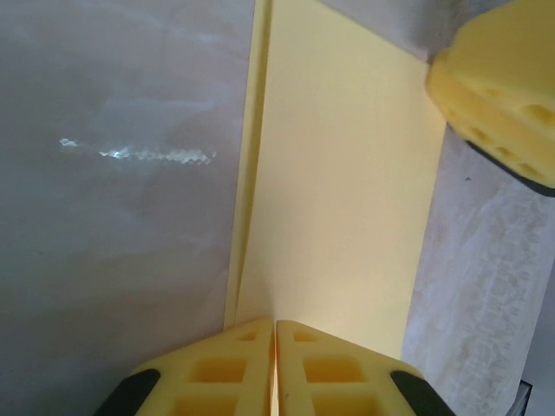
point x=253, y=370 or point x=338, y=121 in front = point x=253, y=370
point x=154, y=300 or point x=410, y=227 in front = point x=154, y=300
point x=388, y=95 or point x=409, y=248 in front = point x=388, y=95
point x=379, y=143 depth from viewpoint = 11.0 centimetres
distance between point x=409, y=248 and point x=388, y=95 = 6.5 centimetres
